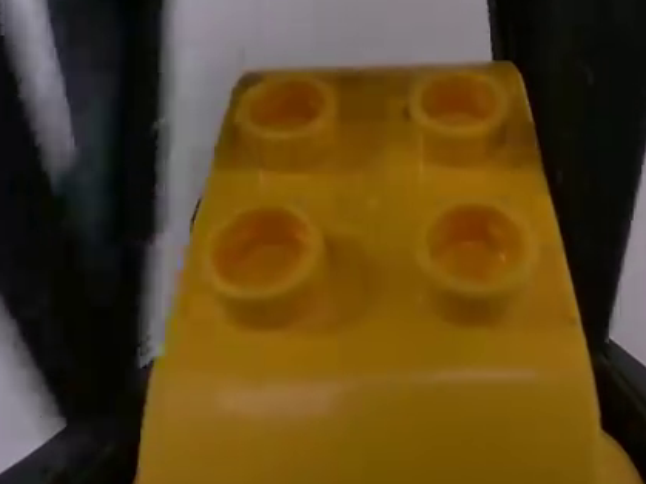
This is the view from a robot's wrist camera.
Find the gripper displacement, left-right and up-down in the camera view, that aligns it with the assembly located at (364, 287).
left by 3 millimetres, up by 33 millimetres
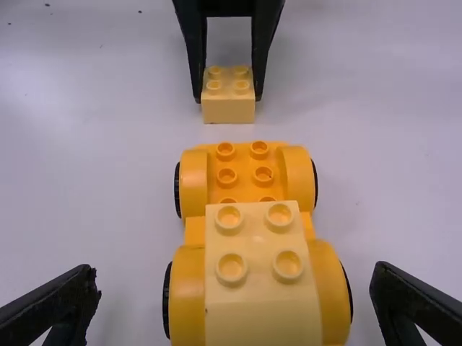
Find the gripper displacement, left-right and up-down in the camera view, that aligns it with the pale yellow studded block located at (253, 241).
right by 6 millimetres, up by 15 millimetres
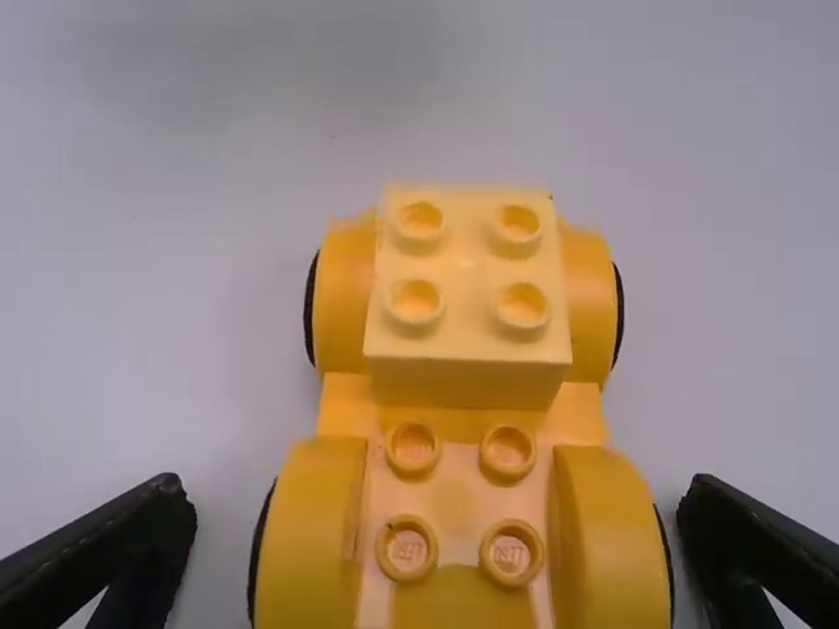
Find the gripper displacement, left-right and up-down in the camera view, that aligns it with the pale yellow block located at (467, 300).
right by 5 millimetres, up by 39 millimetres
